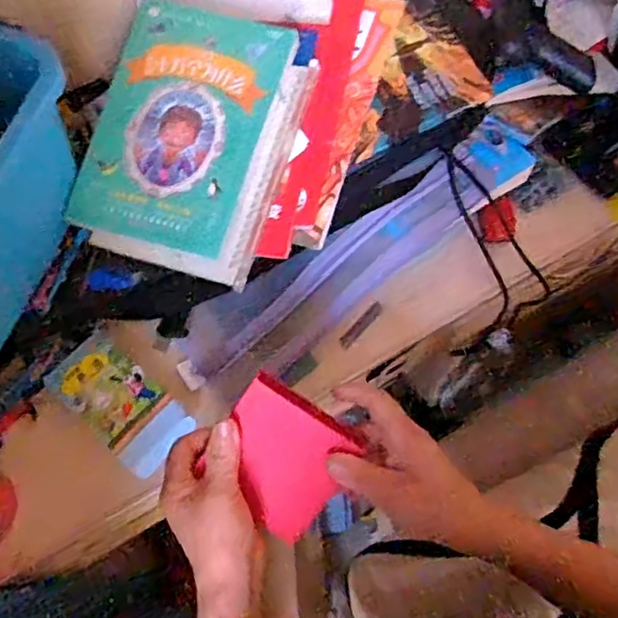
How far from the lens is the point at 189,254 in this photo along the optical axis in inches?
20.60

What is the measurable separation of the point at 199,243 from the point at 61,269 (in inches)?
5.16

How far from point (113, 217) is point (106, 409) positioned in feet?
0.56

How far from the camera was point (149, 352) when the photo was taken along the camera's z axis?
1.932ft

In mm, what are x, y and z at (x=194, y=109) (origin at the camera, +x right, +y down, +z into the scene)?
(-100, -173, 532)

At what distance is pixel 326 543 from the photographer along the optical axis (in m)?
0.42

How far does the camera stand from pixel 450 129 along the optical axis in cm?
55.7

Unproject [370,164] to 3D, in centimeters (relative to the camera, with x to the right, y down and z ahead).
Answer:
(5.6, -13.3, 56.1)

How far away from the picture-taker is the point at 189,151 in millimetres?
527

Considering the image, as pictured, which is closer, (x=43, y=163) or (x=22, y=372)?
(x=43, y=163)

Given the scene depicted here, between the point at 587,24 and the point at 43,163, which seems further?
the point at 587,24

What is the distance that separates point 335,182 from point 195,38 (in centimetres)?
17.7

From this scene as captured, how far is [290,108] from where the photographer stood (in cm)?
54.1

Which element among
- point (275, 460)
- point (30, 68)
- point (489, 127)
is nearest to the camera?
point (275, 460)

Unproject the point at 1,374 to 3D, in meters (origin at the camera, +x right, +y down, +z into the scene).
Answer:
(-0.283, 0.060, 0.564)

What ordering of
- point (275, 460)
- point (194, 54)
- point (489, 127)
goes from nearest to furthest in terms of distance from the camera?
1. point (275, 460)
2. point (194, 54)
3. point (489, 127)

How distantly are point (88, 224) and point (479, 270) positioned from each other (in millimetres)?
371

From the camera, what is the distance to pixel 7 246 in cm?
51.7

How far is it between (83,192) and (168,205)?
83 millimetres

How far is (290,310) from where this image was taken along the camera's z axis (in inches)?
22.95

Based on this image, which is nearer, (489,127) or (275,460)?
(275,460)

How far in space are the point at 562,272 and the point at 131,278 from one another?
48.8 cm

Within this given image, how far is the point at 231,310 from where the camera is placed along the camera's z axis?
58.0 centimetres
